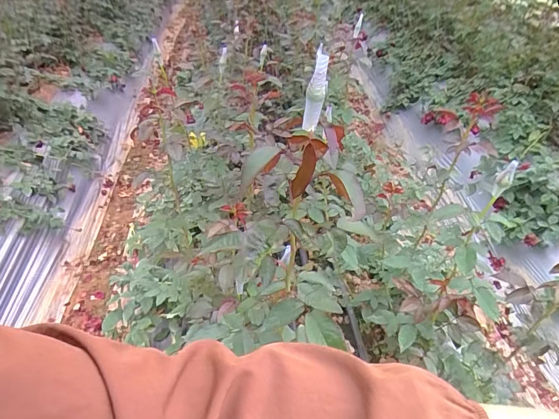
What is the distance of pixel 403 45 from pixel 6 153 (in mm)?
2439

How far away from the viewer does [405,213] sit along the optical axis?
2.669 feet

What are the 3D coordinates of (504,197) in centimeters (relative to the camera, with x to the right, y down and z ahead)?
(89.9, -4.7, 152.7)

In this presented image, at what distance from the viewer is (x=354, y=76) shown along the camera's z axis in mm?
2574

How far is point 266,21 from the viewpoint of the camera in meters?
1.970

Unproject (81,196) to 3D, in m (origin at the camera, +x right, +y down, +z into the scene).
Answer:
(-1.119, -0.073, 2.163)

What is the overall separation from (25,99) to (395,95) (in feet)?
7.186

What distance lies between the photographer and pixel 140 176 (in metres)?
2.323

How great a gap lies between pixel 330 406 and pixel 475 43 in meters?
2.376

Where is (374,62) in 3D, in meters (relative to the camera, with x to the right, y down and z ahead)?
(0.664, -1.030, 2.678)

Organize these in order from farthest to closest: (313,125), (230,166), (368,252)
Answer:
1. (230,166)
2. (368,252)
3. (313,125)

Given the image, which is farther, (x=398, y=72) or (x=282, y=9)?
(x=398, y=72)

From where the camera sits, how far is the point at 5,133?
2063 millimetres

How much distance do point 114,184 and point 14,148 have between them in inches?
21.58

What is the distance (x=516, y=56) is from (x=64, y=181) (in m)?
2.506

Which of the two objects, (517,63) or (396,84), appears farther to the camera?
(396,84)

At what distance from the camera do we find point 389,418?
214 mm

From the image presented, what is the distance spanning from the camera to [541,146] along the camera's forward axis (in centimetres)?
163.7

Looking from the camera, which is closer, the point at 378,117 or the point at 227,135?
the point at 227,135

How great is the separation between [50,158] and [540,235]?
2.342 metres

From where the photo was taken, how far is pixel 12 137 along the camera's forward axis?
6.806ft

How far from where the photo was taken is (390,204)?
0.827m

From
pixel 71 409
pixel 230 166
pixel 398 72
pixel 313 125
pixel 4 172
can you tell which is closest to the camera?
pixel 71 409
